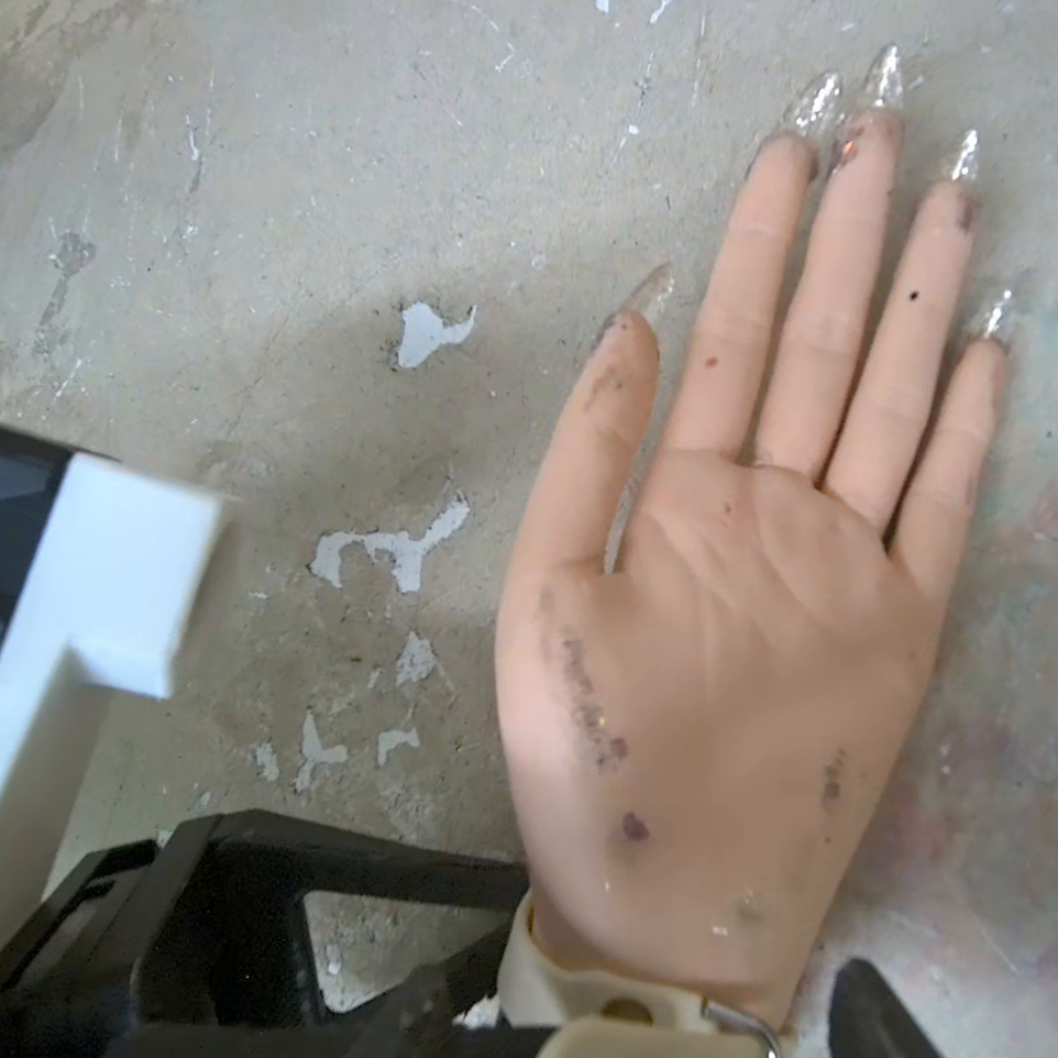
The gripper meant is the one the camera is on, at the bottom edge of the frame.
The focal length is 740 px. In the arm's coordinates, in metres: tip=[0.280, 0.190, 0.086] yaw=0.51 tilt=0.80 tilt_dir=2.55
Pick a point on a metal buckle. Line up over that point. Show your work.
Metal buckle: pixel (738, 1022)
Where the gripper would land: (734, 941)
Error right in the image ≈ -0.001 m
Error up in the image ≈ -0.013 m
Image right, in the arm's axes = (cos(yaw), sin(yaw)) = (cos(0.51), sin(0.51)) = (0.873, 0.488)
Image up, in the arm's axes = (-sin(yaw), cos(yaw)) = (-0.488, 0.873)
Move = error right · image right + error up · image up = -0.001 · (0.873, 0.488) + (-0.013) · (-0.488, 0.873) = (0.005, -0.012) m
Target = tip + move = (0.280, 0.190) + (0.005, -0.012) = (0.285, 0.178) m
Length of the move = √(0.005² + (-0.012)²) = 0.013 m
Lined up already (within 0.02 m)? 0.013 < 0.02, so yes
